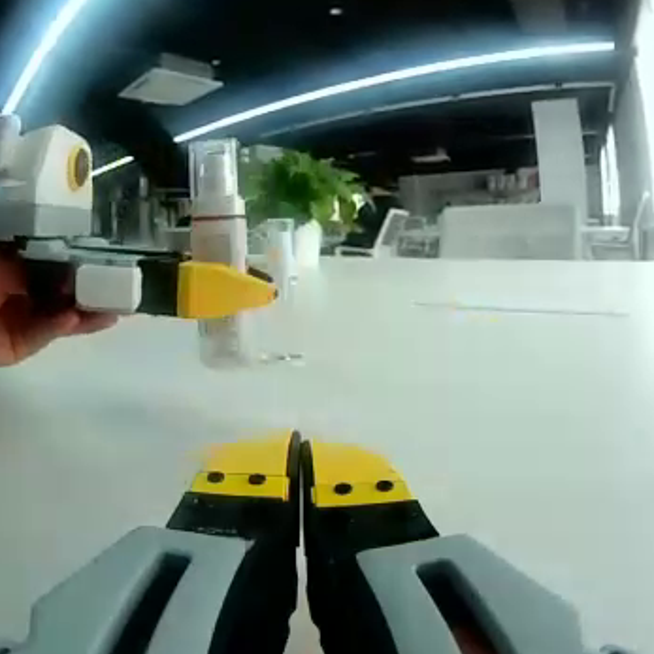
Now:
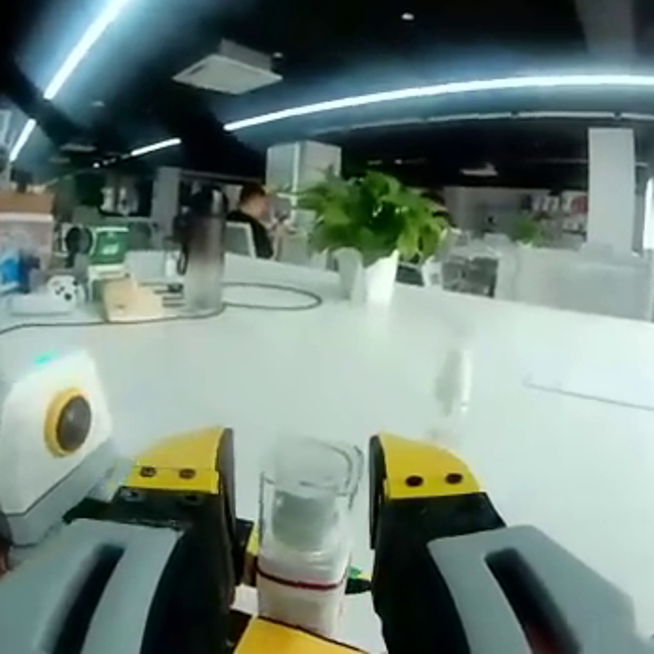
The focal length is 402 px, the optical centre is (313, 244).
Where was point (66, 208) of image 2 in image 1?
hidden
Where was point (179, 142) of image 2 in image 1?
[133, 159]
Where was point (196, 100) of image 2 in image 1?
[144, 115]
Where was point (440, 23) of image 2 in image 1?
[369, 16]
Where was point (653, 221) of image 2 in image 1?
[609, 188]
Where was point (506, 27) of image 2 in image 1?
[435, 12]
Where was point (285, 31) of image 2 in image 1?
[221, 38]
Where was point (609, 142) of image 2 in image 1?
[553, 113]
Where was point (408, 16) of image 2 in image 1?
[336, 10]
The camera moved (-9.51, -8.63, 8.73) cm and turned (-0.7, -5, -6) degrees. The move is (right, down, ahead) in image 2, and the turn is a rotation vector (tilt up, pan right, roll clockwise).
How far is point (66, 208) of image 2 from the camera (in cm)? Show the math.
Match in image 1: hidden, so can't triangulate
Depth ≈ 493.4 cm
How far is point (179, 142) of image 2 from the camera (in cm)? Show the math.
Match in image 1: (133, 159)
Lens distortion: too large to triangulate
Depth ≈ 526.2 cm
